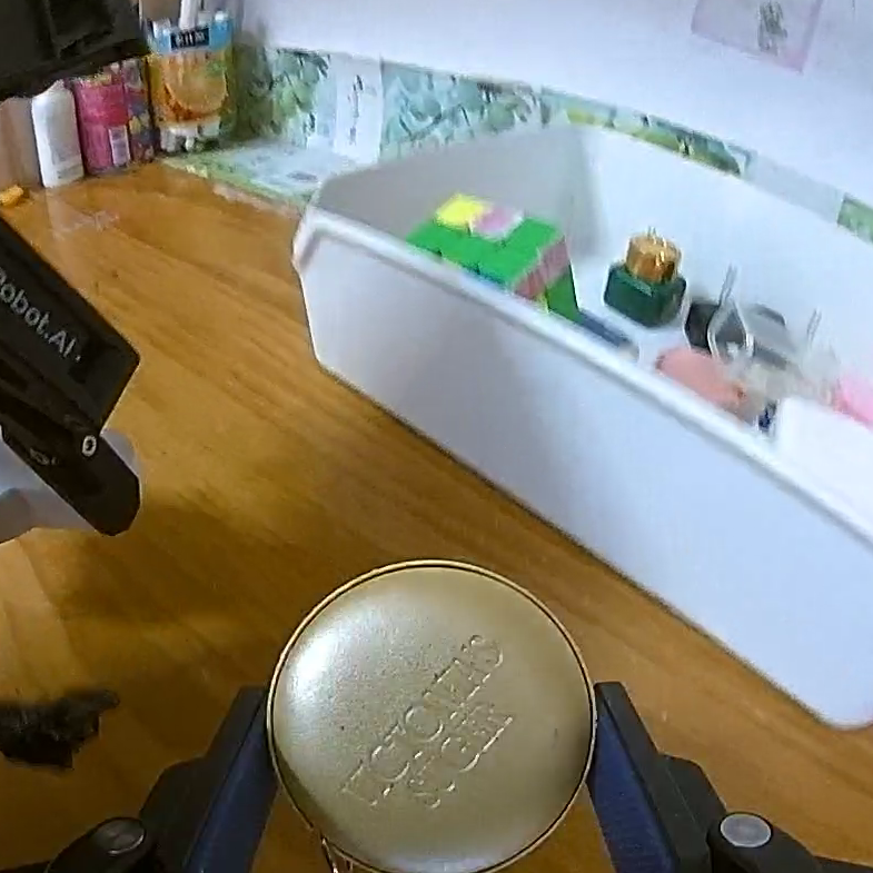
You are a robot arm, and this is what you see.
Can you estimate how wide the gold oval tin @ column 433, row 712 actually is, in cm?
around 4.9 cm
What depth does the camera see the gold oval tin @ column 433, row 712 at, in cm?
around 10.0 cm
